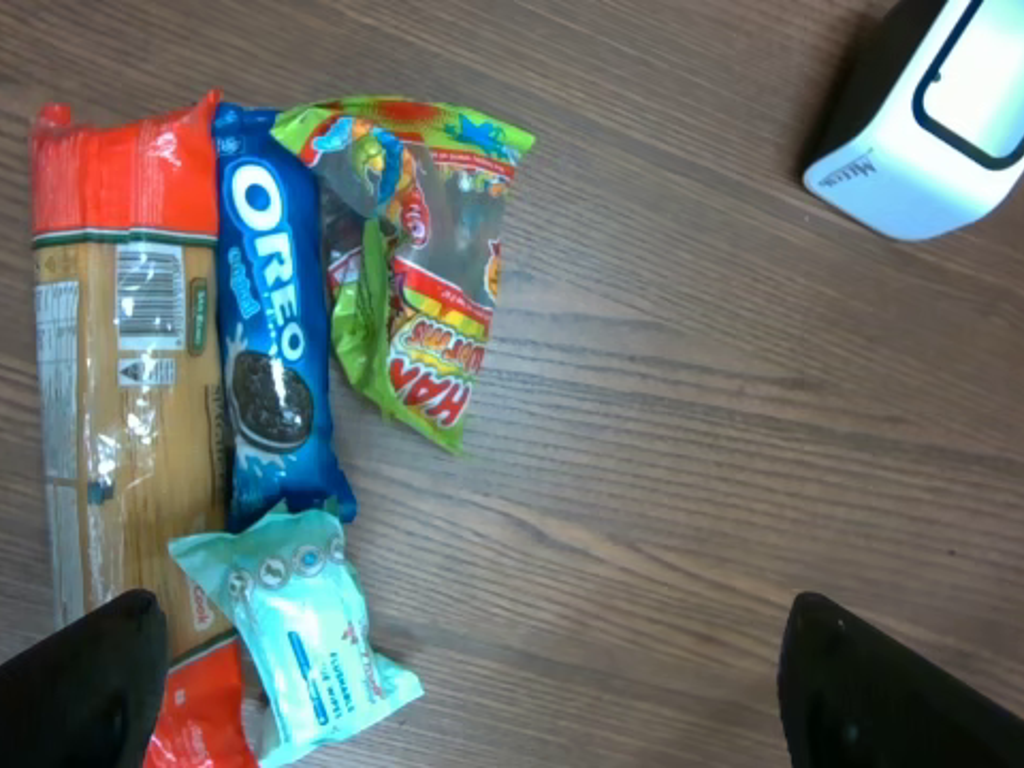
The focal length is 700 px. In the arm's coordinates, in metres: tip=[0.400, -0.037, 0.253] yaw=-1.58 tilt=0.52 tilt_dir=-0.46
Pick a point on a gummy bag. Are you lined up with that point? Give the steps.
Gummy bag: at (412, 158)
Where the gripper would land: (339, 454)
Gap right in the picture: about 0.024 m
Gap up in the picture: about 0.127 m
Picture right, in the arm's axes = (cos(yaw), sin(yaw)) = (cos(-1.58), sin(-1.58)) = (-0.009, -1.000)
Picture up, in the arm's axes = (-sin(yaw), cos(yaw)) = (1.000, -0.009)
Move = gap right * picture right + gap up * picture up = 0.024 * (-0.009, -1.000) + 0.127 * (1.000, -0.009) = (0.127, -0.025) m
Goal = tip + move = (0.400, -0.037) + (0.127, -0.025) = (0.527, -0.062) m
Length of the move = sqrt(0.127^2 + (-0.025)^2) = 0.129 m
Lined up (within 0.02 m)? 0.129 >= 0.02, so no
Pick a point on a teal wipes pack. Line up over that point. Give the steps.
Teal wipes pack: at (276, 574)
Where the gripper would land: (339, 454)
Gap right in the picture: about -0.030 m
Gap up in the picture: about -0.046 m
Picture right, in the arm's axes = (cos(yaw), sin(yaw)) = (cos(-1.58), sin(-1.58)) = (-0.009, -1.000)
Picture up, in the arm's axes = (-sin(yaw), cos(yaw)) = (1.000, -0.009)
Move = gap right * picture right + gap up * picture up = -0.030 * (-0.009, -1.000) + (-0.046) * (1.000, -0.009) = (-0.046, 0.030) m
Goal = tip + move = (0.400, -0.037) + (-0.046, 0.030) = (0.354, -0.007) m
Length of the move = sqrt((-0.046)^2 + 0.030^2) = 0.055 m
Lined up already (within 0.02 m)? 0.055 >= 0.02, so no
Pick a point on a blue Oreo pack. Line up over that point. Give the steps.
Blue Oreo pack: at (272, 297)
Where the gripper would land: (339, 454)
Gap right in the picture: about -0.033 m
Gap up in the picture: about 0.073 m
Picture right, in the arm's axes = (cos(yaw), sin(yaw)) = (cos(-1.58), sin(-1.58)) = (-0.009, -1.000)
Picture up, in the arm's axes = (-sin(yaw), cos(yaw)) = (1.000, -0.009)
Move = gap right * picture right + gap up * picture up = -0.033 * (-0.009, -1.000) + 0.073 * (1.000, -0.009) = (0.073, 0.032) m
Goal = tip + move = (0.400, -0.037) + (0.073, 0.032) = (0.473, -0.005) m
Length of the move = sqrt(0.073^2 + 0.032^2) = 0.080 m
Lined up already (within 0.02 m)? 0.080 >= 0.02, so no
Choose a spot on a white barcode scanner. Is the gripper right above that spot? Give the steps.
White barcode scanner: at (971, 71)
Where the gripper would land: (339, 454)
Gap right in the picture: about 0.303 m
Gap up in the picture: about 0.193 m
Picture right, in the arm's axes = (cos(yaw), sin(yaw)) = (cos(-1.58), sin(-1.58)) = (-0.009, -1.000)
Picture up, in the arm's axes = (-sin(yaw), cos(yaw)) = (1.000, -0.009)
Move = gap right * picture right + gap up * picture up = 0.303 * (-0.009, -1.000) + 0.193 * (1.000, -0.009) = (0.190, -0.305) m
Goal = tip + move = (0.400, -0.037) + (0.190, -0.305) = (0.590, -0.342) m
Length of the move = sqrt(0.190^2 + (-0.305)^2) = 0.359 m
Lined up (within 0.02 m)? 0.359 >= 0.02, so no
